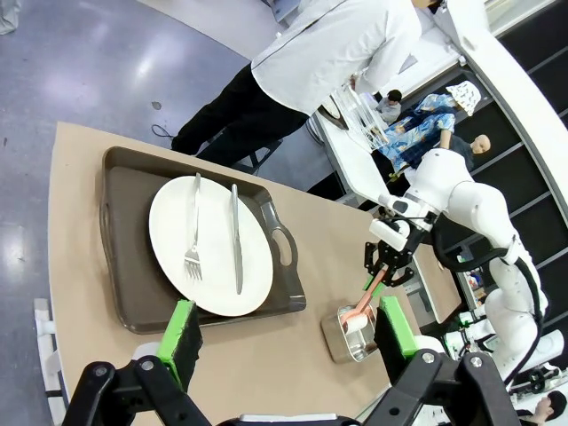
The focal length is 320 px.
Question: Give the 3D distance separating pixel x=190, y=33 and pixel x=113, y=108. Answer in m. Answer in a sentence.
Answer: Measured in 3D, the distance from pixel x=190, y=33 to pixel x=113, y=108 is 1.44m.

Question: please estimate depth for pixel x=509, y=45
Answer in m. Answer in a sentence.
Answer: Pixel x=509, y=45 appears at a camera distance of 3.27m.

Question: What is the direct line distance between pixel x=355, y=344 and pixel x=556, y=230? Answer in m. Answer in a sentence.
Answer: The actual distance between pixel x=355, y=344 and pixel x=556, y=230 is close to 4.14m.

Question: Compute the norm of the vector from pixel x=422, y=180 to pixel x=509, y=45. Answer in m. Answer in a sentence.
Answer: The direct distance between pixel x=422, y=180 and pixel x=509, y=45 works out to 4.59m.

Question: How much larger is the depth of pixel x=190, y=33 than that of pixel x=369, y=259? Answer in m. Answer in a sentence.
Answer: Pixel x=190, y=33 sits deeper in the scene than pixel x=369, y=259, by 1.72m.

